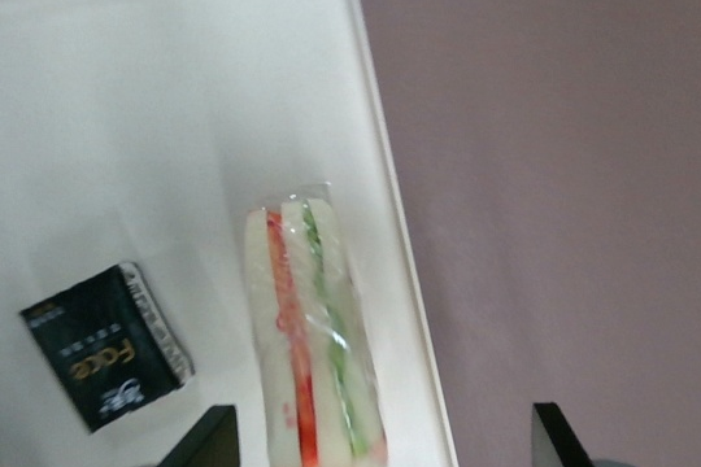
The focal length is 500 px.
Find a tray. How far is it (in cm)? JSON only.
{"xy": [155, 92], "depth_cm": 27.9}
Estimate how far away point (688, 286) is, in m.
0.312
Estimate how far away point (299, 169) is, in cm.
28.7
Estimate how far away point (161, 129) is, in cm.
28.0
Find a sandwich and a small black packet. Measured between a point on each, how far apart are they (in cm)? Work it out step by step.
Sandwich: pixel (312, 347), depth ≈ 21.0 cm
Small black packet: pixel (107, 347), depth ≈ 25.1 cm
Difference in the image plane ≈ 11.4 cm
Depth difference = 25.1 − 21.0 = 4.1 cm
Straight-line distance = √(difference in the image plane² + depth difference²) = √(11.4² + 4.1²) = 12.1 cm
